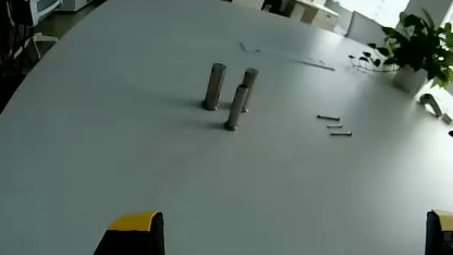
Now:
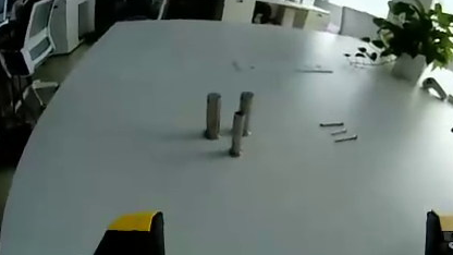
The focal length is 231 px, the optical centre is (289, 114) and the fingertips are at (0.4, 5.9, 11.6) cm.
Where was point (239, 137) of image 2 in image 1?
[237, 112]
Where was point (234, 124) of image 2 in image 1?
[235, 98]
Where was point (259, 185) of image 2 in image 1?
[252, 163]
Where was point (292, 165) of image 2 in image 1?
[286, 149]
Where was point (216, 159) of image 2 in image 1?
[211, 131]
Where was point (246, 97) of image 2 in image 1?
[251, 74]
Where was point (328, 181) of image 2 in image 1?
[319, 171]
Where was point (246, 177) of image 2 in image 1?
[240, 153]
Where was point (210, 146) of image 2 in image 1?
[206, 117]
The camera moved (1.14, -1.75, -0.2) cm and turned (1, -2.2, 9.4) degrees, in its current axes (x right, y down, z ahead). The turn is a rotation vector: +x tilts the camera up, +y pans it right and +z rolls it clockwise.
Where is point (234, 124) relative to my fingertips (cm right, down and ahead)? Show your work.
Same point in image 1: (235, 98)
Lens distortion: small
Corrected for the turn = (235, 98) rotated by (-1, 2.2, -9.4) degrees = (243, 110)
Shift in y = 110 - 124 = -14 px
Pixels from centre = 110 - 114 = -4 px
Depth = (focal length * move down - pixels from centre * move ahead) / shift = (231 * (-1.75) - (-4) * (-0.2)) / (-14) = (-404.25 - 0.8) / (-14) = -405.05 / (-14) = 28.9 cm
Right of the camera: about -7.1 cm
Down from the camera: about 1.3 cm
Offset = (right, down, depth) - fingertips = (-7.1, 1.3, 28.9) - (0.4, 5.9, 11.6) = (-7.5, -4.6, 17.3) cm
Would closing now pinch that exact spot? no
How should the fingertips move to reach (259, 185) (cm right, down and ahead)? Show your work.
Same point in image 1: (252, 163)
Lens distortion: too large to triangulate
Estimated depth: about 26.8 cm
Right of the camera: about -3.6 cm
Down from the camera: about 8.6 cm
Offset = (right, down, depth) - fingertips = (-3.6, 8.6, 26.8) - (0.4, 5.9, 11.6) = (-4.0, 2.7, 15.2) cm
Would closing now pinch that exact spot? no
